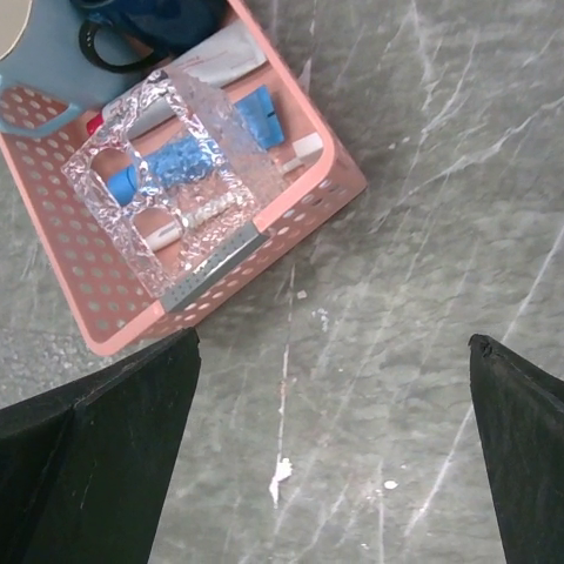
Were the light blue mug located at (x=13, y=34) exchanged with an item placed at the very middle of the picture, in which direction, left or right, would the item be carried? left
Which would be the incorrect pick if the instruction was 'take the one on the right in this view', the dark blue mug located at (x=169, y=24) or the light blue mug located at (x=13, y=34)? the light blue mug
